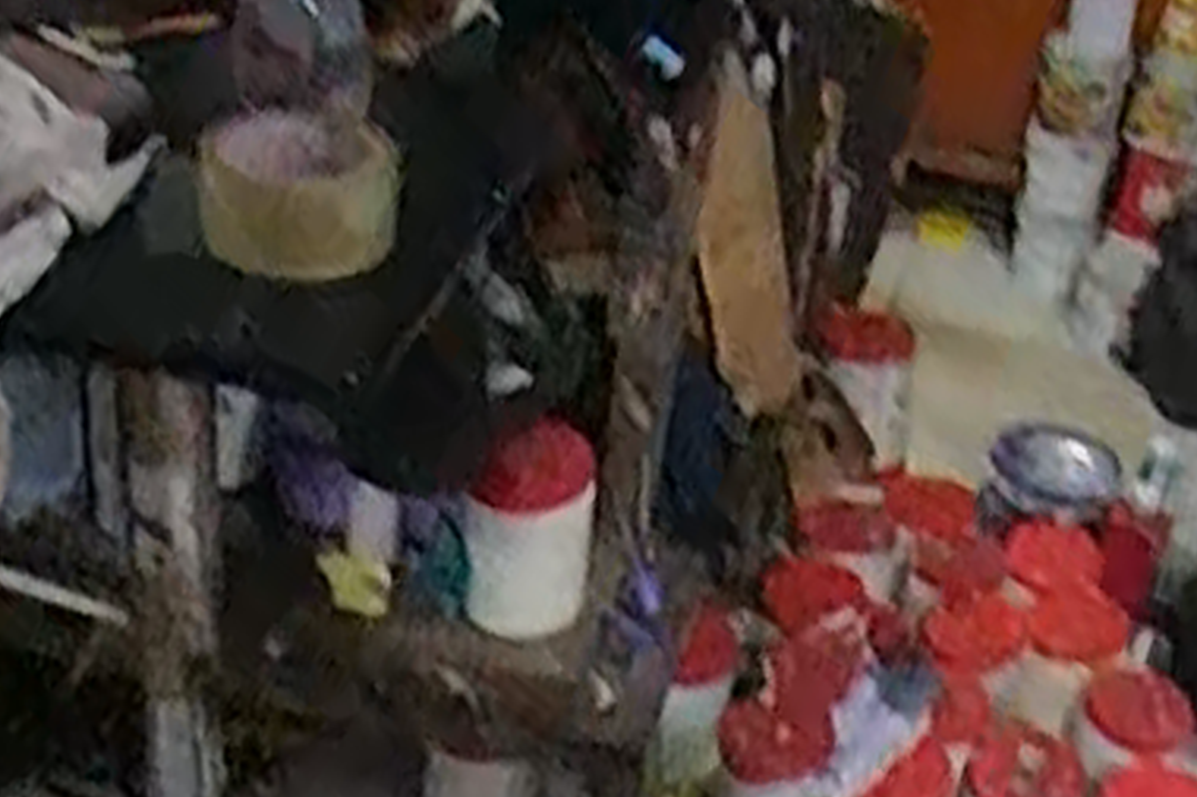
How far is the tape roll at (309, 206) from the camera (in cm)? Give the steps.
Opposite edges: (196, 193), (400, 193)
True span ≈ 10.7 cm
Span in pixels = 400 - 196 = 204 px
Focal length ≈ 1790 px
Distance = focal length × true span / span in pixels = 1790 × 10.7 / 204 = 93.9 cm
